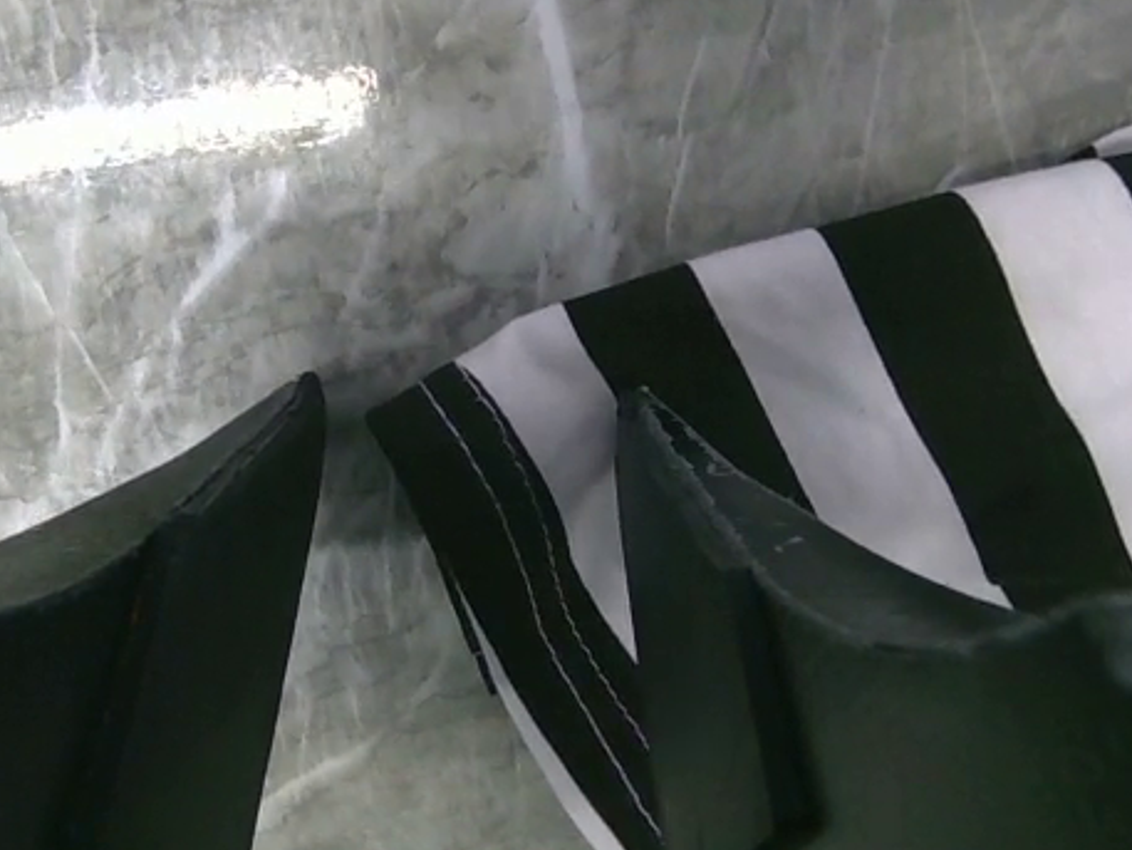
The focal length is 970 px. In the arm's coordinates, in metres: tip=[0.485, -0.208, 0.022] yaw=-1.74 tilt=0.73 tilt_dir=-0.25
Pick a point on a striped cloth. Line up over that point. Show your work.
Striped cloth: pixel (1024, 385)
Spot straight below the gripper: (468, 409)
Offset right in the image ~ 0.079 m
Offset up in the image ~ 0.007 m
Image right, in the arm's axes = (cos(yaw), sin(yaw)) = (cos(-1.74), sin(-1.74)) = (-0.168, -0.986)
Image up, in the arm's axes = (-sin(yaw), cos(yaw)) = (0.986, -0.168)
Move = offset right * image right + offset up * image up = 0.079 * (-0.168, -0.986) + 0.007 * (0.986, -0.168) = (-0.006, -0.079) m
New position = tip + move = (0.485, -0.208) + (-0.006, -0.079) = (0.479, -0.287) m
Length of the move = sqrt((-0.006)**2 + (-0.079)**2) = 0.079 m
Lined up to begin with (within 0.02 m)? 0.079 >= 0.02, so no
